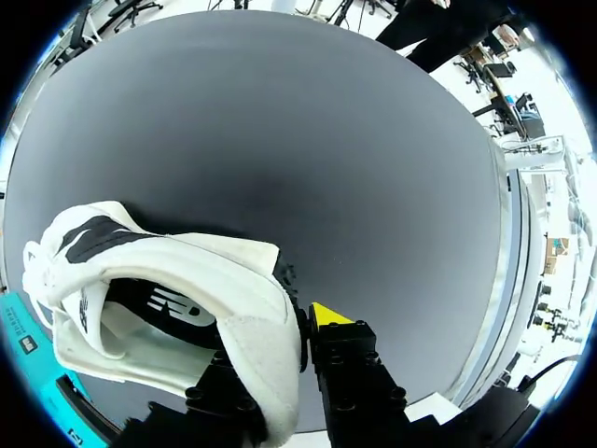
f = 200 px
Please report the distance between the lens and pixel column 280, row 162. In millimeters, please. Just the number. 181
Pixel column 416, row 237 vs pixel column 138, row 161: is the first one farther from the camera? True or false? True.
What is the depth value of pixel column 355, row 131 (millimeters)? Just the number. 199
